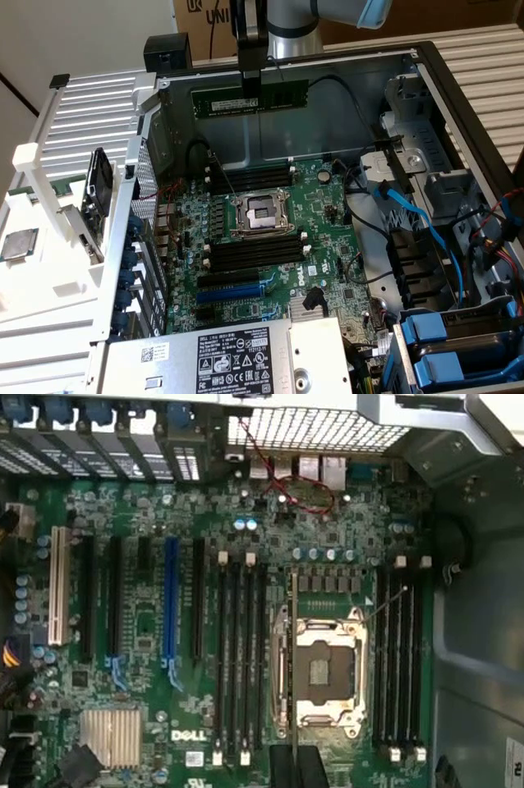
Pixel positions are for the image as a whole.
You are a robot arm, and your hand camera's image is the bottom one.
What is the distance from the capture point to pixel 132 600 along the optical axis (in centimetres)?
36.0

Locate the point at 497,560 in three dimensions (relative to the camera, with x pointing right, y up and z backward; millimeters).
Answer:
(148, 19, -295)

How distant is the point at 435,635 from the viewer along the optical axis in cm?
37.8

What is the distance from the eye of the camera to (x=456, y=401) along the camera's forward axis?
9.45 inches

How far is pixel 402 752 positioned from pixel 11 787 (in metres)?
0.284

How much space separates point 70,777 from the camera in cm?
29.4

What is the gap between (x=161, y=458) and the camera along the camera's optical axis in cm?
29.5

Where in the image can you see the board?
(175, 649)

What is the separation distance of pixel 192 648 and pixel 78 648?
0.086 m

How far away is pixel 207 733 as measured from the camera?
1.200ft

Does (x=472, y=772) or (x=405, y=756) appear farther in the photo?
(x=405, y=756)

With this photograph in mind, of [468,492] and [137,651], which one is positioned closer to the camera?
[468,492]

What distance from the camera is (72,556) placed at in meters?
0.353

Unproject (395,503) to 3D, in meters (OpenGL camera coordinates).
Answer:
(0.107, 0.070, -0.377)

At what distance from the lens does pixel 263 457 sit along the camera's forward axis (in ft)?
1.133

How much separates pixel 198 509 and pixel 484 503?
0.667 feet

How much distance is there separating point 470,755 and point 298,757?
235 mm
